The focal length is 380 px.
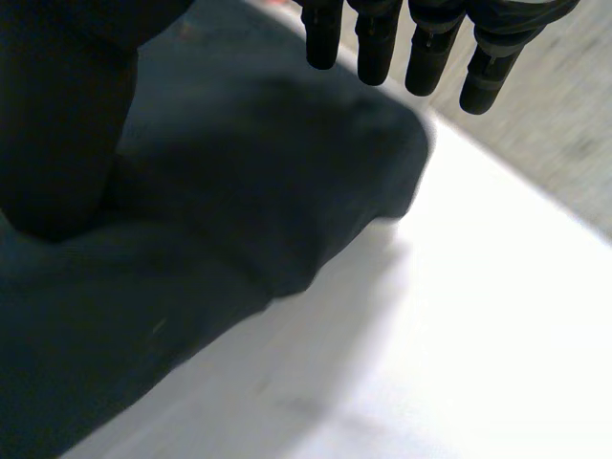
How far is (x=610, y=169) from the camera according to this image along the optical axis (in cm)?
46.2

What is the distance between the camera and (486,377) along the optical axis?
0.183 metres

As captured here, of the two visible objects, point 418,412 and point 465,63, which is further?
point 465,63

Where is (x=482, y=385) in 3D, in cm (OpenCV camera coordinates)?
(8.5, 7.6, 17.7)

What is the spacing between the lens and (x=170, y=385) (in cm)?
11.8

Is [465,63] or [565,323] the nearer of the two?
[565,323]

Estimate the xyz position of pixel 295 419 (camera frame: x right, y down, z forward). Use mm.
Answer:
(-2, 66, 128)

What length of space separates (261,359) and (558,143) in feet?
1.713

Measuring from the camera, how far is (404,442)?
13.8 cm

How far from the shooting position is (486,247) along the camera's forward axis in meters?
0.293

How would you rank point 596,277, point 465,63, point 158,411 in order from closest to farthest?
1. point 158,411
2. point 596,277
3. point 465,63

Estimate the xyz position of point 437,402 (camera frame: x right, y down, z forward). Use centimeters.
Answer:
(5.7, 7.5, 15.9)

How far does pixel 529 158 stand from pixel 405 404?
48.6 cm

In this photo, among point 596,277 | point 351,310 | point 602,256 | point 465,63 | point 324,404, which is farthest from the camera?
point 465,63

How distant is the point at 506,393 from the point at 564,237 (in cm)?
29.6

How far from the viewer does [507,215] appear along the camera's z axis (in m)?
0.369

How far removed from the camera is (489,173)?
45.6 cm

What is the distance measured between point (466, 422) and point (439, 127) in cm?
44.0

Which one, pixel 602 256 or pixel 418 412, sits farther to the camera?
pixel 602 256

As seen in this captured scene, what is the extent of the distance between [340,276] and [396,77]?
20.52 inches

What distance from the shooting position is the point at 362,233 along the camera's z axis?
0.229 m

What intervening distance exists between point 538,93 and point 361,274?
17.87 inches

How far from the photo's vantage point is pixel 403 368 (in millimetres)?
164
